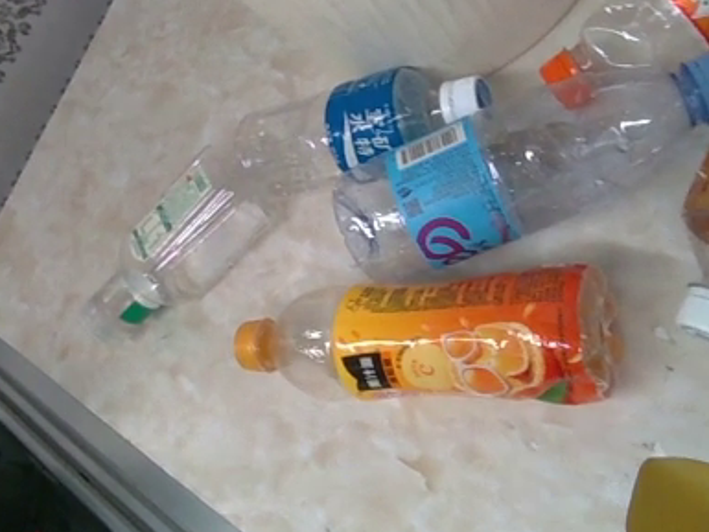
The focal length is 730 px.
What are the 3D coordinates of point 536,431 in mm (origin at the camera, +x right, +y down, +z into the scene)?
(89, 81, 374)

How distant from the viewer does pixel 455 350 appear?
1.128 feet

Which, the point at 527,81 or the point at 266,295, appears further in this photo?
the point at 266,295

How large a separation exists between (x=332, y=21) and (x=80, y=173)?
1.181 feet

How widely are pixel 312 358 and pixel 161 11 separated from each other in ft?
1.45

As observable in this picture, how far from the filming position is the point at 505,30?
425mm

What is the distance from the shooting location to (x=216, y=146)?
479 mm

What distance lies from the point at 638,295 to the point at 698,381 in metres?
0.05

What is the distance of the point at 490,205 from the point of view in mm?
360

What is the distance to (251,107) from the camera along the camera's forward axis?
0.56 meters

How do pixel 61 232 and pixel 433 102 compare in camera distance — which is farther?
pixel 61 232

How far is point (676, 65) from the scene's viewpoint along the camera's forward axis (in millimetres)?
373

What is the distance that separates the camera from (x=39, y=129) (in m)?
0.78

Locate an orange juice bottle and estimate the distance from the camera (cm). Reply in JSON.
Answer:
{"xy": [476, 332], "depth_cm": 33.9}

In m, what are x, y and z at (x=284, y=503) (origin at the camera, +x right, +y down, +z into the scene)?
(-0.042, 0.138, 0.430)

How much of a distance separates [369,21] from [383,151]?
2.89 inches

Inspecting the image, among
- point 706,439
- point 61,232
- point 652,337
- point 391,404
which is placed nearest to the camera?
point 706,439

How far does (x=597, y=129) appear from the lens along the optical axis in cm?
37.1
